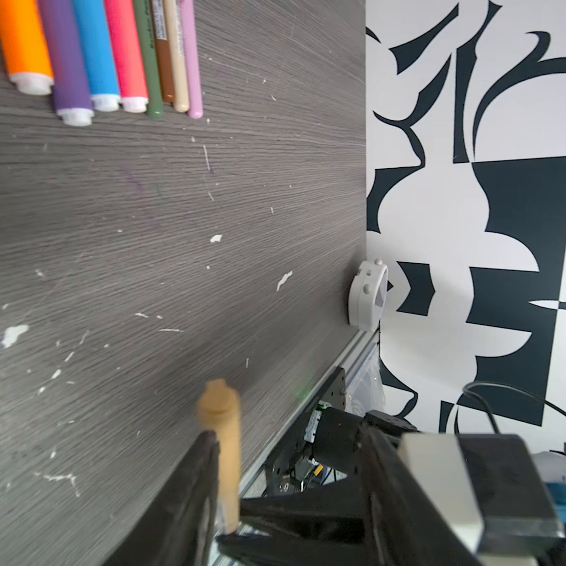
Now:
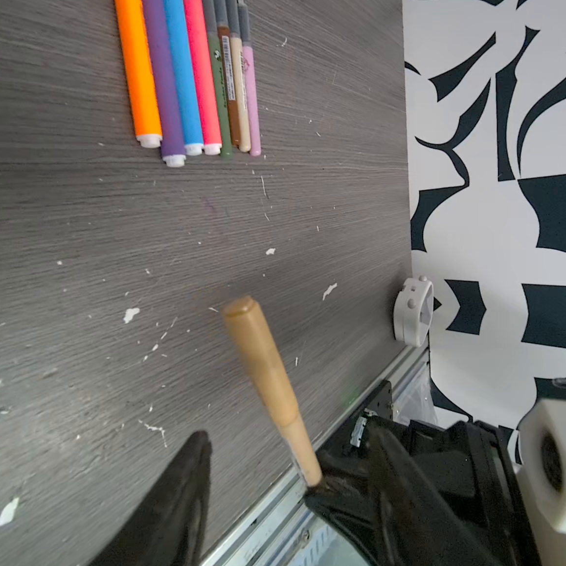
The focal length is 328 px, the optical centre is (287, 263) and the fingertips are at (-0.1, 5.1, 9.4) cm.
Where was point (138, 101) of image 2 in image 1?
[9, 20]
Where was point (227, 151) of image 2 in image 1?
[157, 109]
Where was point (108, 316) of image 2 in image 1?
out of view
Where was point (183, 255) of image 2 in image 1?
[95, 248]
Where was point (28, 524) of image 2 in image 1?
out of view
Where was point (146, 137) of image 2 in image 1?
[26, 78]
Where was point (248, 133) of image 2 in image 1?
[186, 88]
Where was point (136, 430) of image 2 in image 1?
[30, 487]
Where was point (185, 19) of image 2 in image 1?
out of view
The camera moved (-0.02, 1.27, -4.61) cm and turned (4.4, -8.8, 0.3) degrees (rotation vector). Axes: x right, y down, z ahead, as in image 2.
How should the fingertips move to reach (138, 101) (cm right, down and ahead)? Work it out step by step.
In image 1: (9, 20)
Lens distortion: small
With the camera's turn undone = (9, 20) rotated by (-4.4, 8.8, -0.3) degrees = (95, 80)
Parallax in x = 95 − 138 = -43 px
Pixels from centre = 95 − 287 = -192 px
Depth = (focal length × move right − pixels from centre × move ahead) / parallax = (328 × (-0.02) − (-192) × (-4.61)) / (-43) = (-6.56 − 885.12) / (-43) = -891.68 / (-43) = 20.7 cm
Right of the camera ≈ -9.4 cm
Down from the camera ≈ -9.6 cm
Offset = (right, down, depth) − fingertips = (-9.4, -9.6, 20.7) − (-0.1, 5.1, 9.4) = (-9.3, -14.7, 11.3) cm
Between the fingers? no
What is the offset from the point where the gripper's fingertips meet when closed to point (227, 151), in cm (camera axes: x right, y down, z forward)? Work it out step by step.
In image 1: (157, 109)
Lens distortion: small, but non-square pixels can throw off triangulation
Depth ≈ 25.9 cm
Right of the camera ≈ -4.7 cm
Down from the camera ≈ -8.3 cm
Offset = (right, down, depth) − fingertips = (-4.7, -8.3, 25.9) − (-0.1, 5.1, 9.4) = (-4.6, -13.4, 16.5) cm
Between the fingers? no
